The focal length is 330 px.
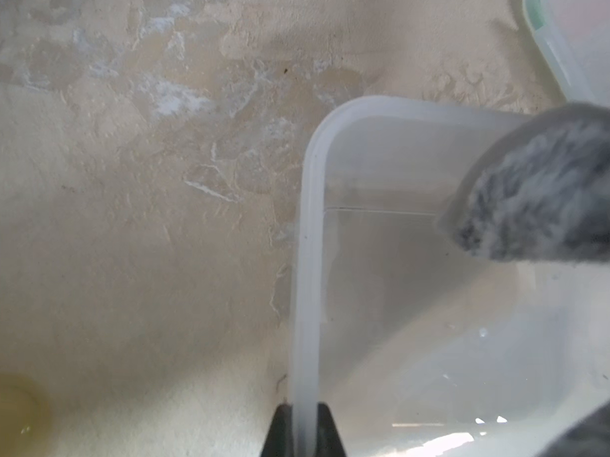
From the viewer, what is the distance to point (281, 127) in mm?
153

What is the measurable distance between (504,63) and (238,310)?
196mm

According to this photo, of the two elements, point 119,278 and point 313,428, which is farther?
point 119,278

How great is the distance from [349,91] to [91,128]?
0.374ft

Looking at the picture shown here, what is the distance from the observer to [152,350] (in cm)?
12.9

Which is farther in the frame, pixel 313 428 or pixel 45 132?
pixel 45 132

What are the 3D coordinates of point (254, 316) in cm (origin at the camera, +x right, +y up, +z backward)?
(-2.2, -3.5, -14.2)

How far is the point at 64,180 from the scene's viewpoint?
127 mm

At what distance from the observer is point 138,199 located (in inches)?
5.26

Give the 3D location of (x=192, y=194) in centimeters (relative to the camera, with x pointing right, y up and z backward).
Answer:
(-4.7, 1.3, -14.0)

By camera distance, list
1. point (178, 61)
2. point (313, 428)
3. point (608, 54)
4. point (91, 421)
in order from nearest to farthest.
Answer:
point (313, 428), point (91, 421), point (178, 61), point (608, 54)

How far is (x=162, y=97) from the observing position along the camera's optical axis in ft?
0.458

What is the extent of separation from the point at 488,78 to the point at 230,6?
14.4 centimetres

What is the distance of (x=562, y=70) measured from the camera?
20.8cm

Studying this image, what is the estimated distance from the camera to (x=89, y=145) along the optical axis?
0.130 metres

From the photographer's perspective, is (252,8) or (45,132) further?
(252,8)

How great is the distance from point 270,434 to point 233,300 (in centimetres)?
6.5

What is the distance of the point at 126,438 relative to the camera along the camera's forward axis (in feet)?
0.405

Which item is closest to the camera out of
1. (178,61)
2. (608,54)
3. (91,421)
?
(91,421)

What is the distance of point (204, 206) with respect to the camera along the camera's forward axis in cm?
14.0

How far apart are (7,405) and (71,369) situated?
0.070 ft

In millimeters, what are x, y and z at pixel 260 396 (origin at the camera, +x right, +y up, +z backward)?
(-19, -66, -139)

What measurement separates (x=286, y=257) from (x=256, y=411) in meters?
0.061
